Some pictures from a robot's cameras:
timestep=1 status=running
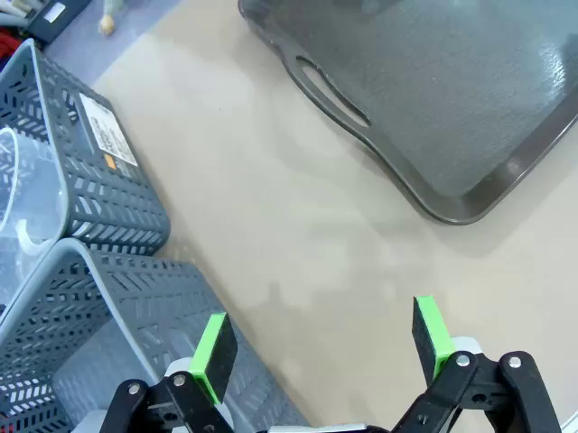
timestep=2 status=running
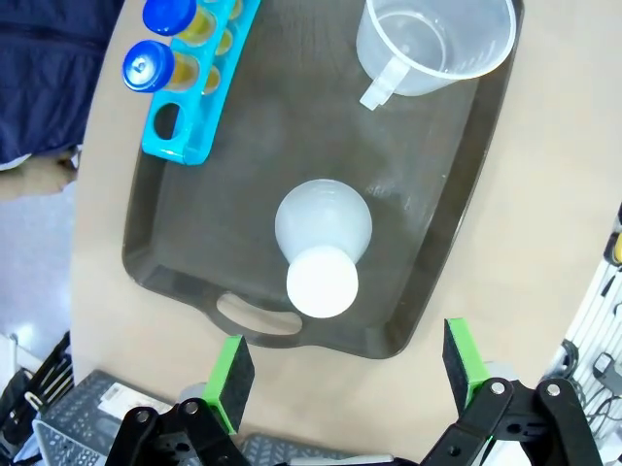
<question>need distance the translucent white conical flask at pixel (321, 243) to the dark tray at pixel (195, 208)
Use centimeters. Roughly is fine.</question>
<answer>about 17 cm</answer>
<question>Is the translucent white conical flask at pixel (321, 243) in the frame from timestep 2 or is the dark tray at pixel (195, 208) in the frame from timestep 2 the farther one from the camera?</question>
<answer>the dark tray</answer>
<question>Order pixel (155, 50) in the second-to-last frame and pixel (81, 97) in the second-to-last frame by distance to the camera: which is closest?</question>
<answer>pixel (81, 97) in the second-to-last frame</answer>
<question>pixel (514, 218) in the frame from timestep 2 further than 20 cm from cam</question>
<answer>yes</answer>
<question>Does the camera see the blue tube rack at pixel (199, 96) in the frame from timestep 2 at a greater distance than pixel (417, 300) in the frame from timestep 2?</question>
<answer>no</answer>
